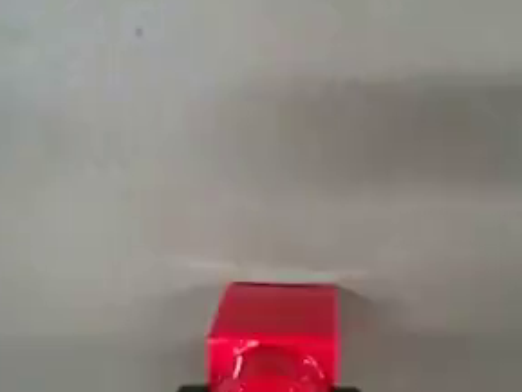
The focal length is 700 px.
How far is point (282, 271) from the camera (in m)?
0.192
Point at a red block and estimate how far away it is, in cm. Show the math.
Position in the image: (271, 329)
Opposite edges: (208, 385), (333, 385)
Size in the image = 333 - 208 = 125 px
Physical size ≈ 2.7 cm
Distance = focal length · physical size / size in the image = 700 · 2.7 / 125 = 15.1 cm
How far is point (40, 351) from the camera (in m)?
0.198
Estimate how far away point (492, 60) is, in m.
0.180
